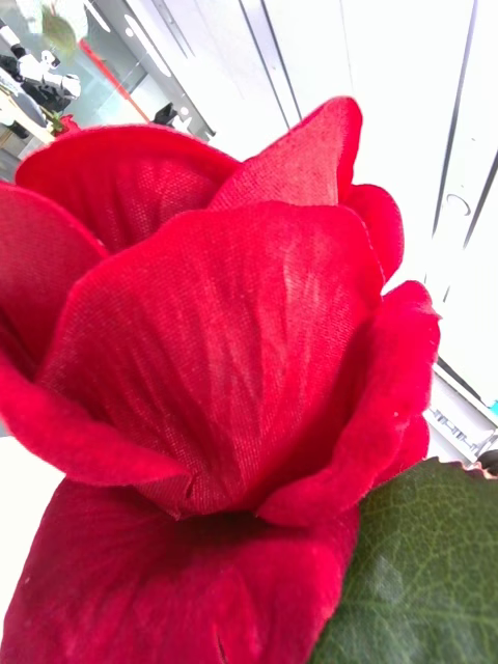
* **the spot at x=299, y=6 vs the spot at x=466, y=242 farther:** spot at x=466, y=242
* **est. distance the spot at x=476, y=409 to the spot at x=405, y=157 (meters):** 3.1
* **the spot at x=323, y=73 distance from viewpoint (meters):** 3.3
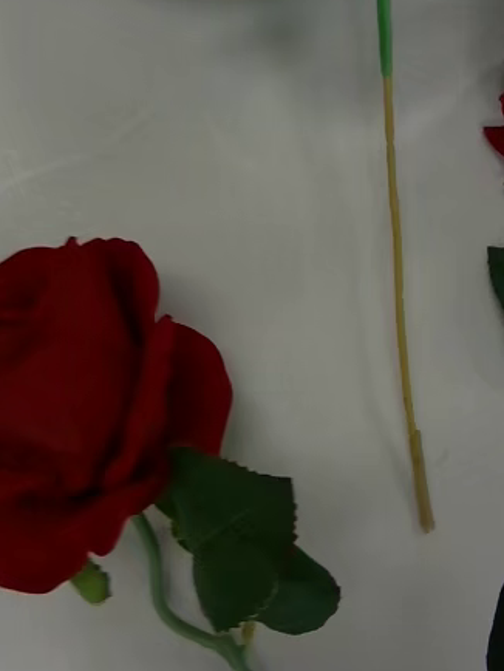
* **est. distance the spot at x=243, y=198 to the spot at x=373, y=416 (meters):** 0.1
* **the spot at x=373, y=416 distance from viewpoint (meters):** 0.2
